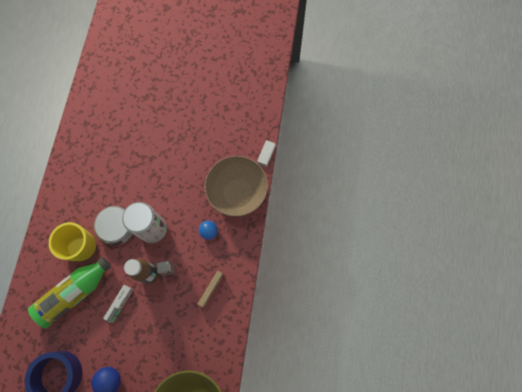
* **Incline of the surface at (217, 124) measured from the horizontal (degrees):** 0 deg
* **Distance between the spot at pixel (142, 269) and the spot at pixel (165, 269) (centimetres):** 6.2 cm
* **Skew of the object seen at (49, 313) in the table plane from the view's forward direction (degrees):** 53 deg
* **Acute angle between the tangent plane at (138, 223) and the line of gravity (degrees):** 90 deg
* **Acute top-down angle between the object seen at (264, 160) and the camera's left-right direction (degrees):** 68 deg
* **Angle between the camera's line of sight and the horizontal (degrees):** 74 deg
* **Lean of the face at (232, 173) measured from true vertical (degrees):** 43 deg
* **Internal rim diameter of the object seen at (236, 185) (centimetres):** 13.6 cm
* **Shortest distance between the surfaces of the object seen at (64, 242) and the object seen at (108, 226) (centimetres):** 1.1 cm
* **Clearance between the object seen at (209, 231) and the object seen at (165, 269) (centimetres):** 8.6 cm
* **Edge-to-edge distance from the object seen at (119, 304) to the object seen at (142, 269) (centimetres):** 2.6 cm
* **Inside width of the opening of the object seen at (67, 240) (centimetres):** 7.0 cm
